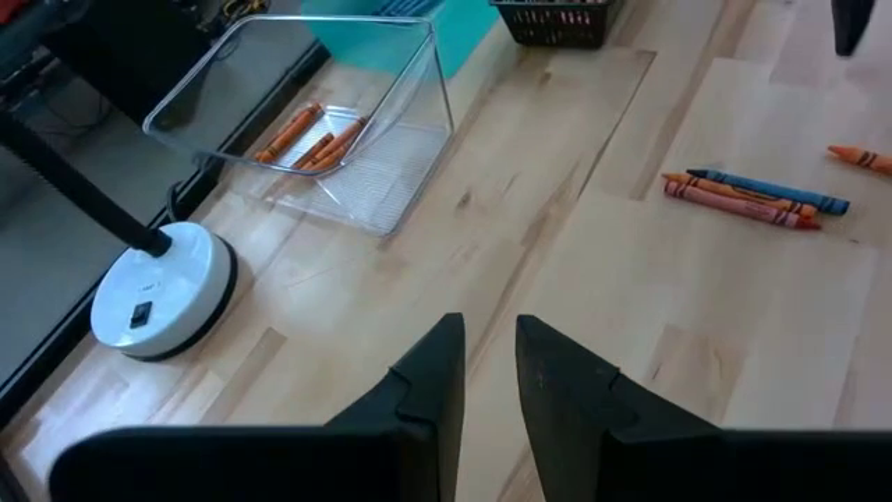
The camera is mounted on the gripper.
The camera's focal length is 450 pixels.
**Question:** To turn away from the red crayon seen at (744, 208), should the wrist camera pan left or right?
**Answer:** left

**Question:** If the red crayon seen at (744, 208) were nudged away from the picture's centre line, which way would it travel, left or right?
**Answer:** right

